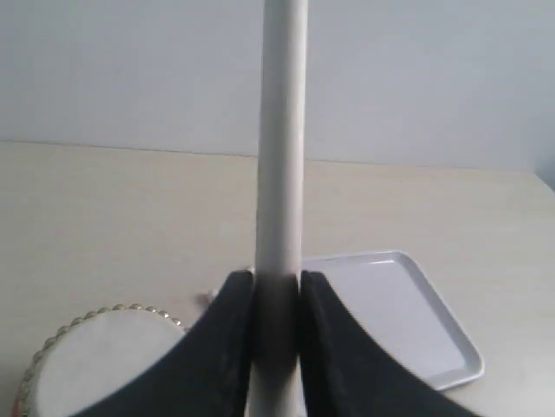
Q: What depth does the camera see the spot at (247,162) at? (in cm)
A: Depth: 73 cm.
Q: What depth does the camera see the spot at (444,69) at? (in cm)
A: 68 cm.
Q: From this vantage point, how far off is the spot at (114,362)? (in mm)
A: Roughly 309 mm from the viewpoint.
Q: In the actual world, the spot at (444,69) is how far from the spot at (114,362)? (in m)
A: 0.62 m
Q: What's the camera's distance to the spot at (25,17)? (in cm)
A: About 50 cm.
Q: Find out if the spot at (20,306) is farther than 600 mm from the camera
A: No.
